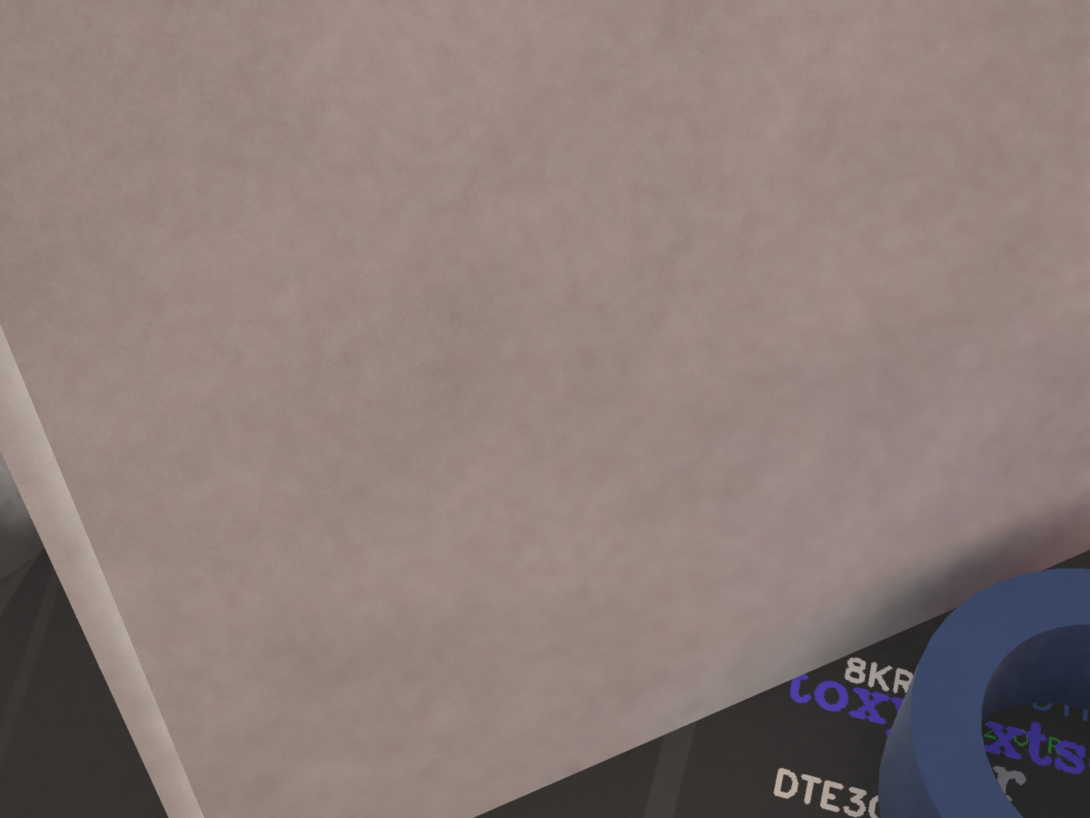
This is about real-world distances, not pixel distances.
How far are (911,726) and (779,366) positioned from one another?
0.432 ft

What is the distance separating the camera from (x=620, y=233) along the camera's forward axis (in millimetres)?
270

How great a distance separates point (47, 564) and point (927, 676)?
28.8 cm

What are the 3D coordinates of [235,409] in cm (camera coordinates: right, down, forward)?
(-5.5, 0.0, 25.9)

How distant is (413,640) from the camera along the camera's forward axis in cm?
34.4

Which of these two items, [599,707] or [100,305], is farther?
[599,707]

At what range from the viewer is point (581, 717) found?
416 millimetres

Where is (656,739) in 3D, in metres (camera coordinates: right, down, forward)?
(0.035, 0.102, 0.451)

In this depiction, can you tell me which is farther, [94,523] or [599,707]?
[599,707]

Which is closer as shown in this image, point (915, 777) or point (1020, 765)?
point (915, 777)

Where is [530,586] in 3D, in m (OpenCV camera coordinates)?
(-0.003, 0.043, 0.350)

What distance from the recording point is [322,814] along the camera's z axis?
1.277 feet

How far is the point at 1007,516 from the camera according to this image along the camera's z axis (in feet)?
1.46

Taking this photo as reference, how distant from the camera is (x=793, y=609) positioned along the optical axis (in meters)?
0.43

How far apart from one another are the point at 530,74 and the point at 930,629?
0.997 ft

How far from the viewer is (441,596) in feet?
1.10

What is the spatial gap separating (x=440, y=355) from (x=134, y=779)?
0.764 feet

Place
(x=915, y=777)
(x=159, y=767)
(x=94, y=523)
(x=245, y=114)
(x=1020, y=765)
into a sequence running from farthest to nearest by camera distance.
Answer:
(x=1020, y=765), (x=915, y=777), (x=159, y=767), (x=94, y=523), (x=245, y=114)

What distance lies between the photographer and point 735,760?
44.7cm

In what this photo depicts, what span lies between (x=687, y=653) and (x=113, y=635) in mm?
177

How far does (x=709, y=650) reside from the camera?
42.1 centimetres

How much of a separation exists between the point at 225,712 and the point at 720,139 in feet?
0.56

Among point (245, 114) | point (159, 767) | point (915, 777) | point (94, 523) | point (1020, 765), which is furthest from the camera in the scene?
point (1020, 765)
